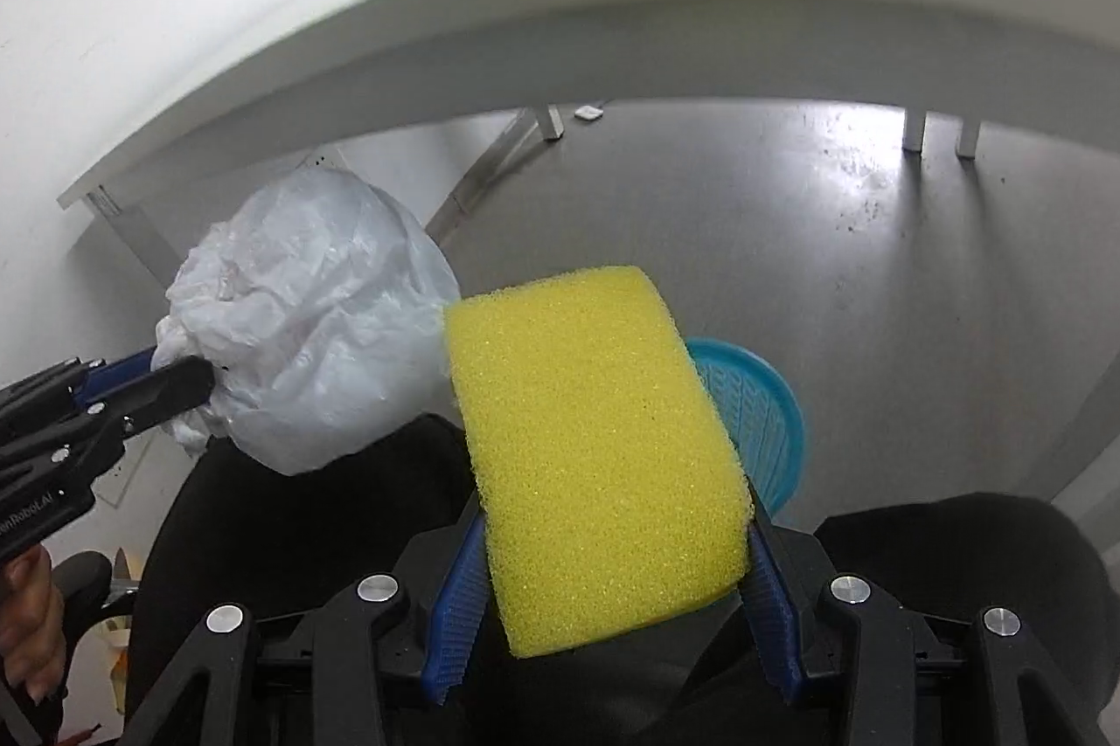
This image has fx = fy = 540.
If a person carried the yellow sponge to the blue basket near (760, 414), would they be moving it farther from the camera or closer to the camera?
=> farther
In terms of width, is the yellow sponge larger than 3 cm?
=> yes
